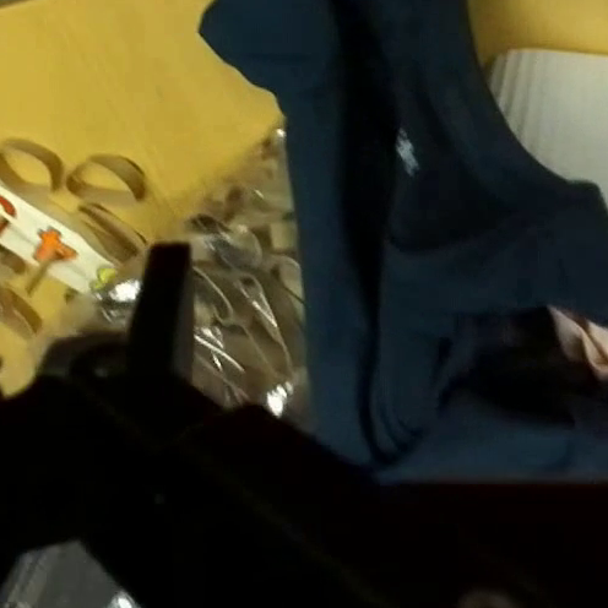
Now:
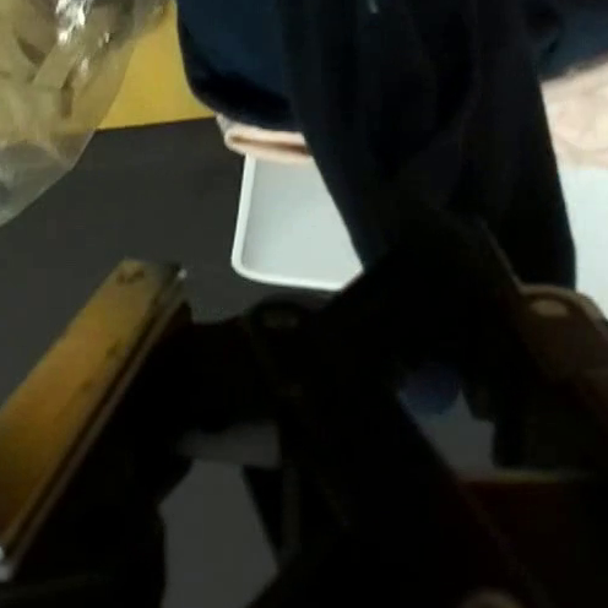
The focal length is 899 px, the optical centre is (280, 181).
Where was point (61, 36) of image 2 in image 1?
hidden
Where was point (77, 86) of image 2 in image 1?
hidden
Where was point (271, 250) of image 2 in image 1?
out of view
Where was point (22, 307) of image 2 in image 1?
out of view
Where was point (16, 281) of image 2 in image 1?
out of view
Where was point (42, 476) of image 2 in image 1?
on the gripper
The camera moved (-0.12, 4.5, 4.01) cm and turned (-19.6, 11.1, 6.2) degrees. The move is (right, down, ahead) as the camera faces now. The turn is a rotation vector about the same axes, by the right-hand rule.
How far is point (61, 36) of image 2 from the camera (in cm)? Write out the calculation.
Match in image 1: hidden, so can't triangulate
Depth: about 37.2 cm
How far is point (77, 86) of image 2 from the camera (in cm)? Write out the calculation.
Match in image 1: hidden, so can't triangulate
Depth: about 38.9 cm
